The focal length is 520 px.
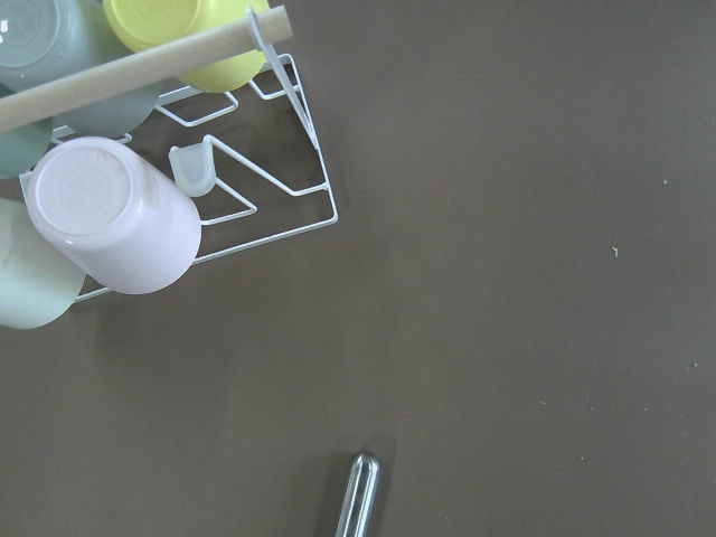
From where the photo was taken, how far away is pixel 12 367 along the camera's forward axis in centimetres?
40.7

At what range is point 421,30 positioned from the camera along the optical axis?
40.0 cm

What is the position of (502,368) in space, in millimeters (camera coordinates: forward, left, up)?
(389, -108, -73)

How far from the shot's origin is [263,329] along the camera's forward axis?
0.40 meters

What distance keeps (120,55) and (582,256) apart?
0.33m

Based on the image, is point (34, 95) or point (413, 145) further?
point (413, 145)

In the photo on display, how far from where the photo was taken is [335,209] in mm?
391

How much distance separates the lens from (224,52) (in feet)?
0.76

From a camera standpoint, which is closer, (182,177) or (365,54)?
(182,177)

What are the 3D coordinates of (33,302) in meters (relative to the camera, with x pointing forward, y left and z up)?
(0.295, 0.185, -0.018)

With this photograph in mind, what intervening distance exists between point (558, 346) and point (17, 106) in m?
0.36

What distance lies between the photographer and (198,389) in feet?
1.31

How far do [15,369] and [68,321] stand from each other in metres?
0.06

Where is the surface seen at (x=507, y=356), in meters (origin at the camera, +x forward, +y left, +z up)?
(0.389, -0.111, -0.063)

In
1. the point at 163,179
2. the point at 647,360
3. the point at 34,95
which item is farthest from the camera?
the point at 647,360

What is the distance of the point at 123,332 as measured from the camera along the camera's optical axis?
1.324 ft

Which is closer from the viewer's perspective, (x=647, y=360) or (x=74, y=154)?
(x=74, y=154)

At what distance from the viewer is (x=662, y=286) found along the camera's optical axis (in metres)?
0.39

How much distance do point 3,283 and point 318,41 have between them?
0.901 feet

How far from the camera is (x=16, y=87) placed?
259mm

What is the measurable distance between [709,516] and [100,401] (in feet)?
1.52

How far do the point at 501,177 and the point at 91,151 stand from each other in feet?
0.91

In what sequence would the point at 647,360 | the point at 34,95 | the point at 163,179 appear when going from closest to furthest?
the point at 34,95 < the point at 163,179 < the point at 647,360
